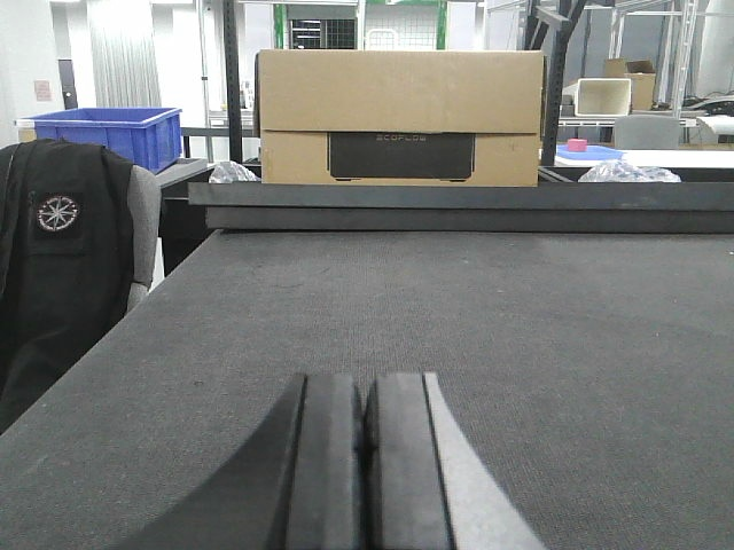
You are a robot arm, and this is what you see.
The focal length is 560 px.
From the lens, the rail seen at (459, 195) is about 912 millimeters away.
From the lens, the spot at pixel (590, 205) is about 921 millimeters away.
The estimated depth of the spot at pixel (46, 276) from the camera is 975 millimeters.
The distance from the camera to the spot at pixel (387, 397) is 99 millimeters.
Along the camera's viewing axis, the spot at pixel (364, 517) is 75 millimeters out.
